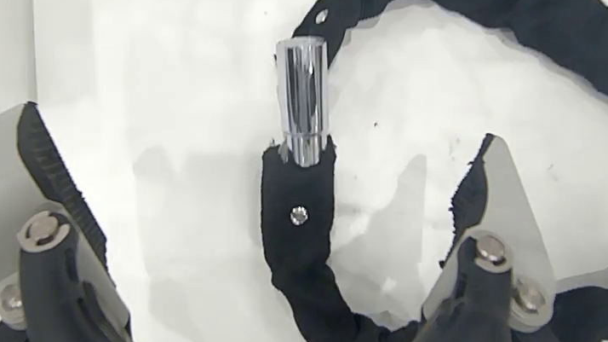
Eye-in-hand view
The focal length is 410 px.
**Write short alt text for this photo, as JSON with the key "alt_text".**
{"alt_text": "A gripper's two fingers over a white surface, with a black fabric-covered loop joined to a shiny silver cylinder"}

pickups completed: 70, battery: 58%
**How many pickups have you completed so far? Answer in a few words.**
70 pickups

**What's the minimum gripper opening that fits around the short silver cylinder near (301, 89) in centimeters? Tell me briefly.**
The short silver cylinder near (301, 89): about 1.7 cm.

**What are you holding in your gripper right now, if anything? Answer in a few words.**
Nothing, the gripper is open

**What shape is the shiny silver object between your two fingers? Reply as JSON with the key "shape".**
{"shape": "cylinder"}

